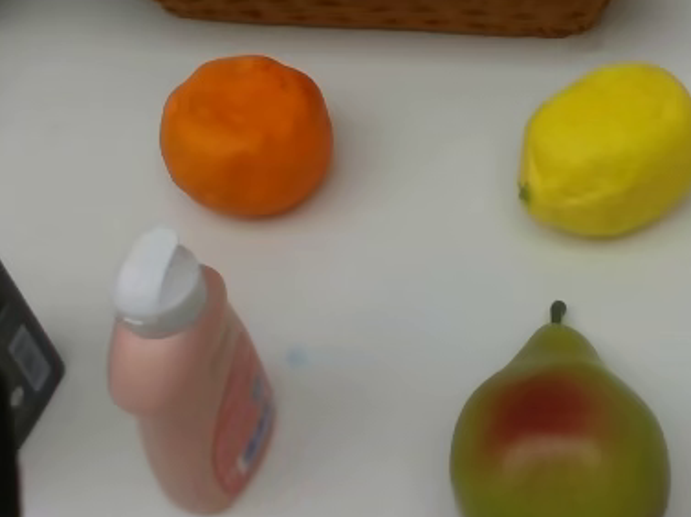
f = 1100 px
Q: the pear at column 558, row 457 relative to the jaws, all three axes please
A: 3.6 centimeters to the right, 14.6 centimeters down, 17.5 centimeters forward
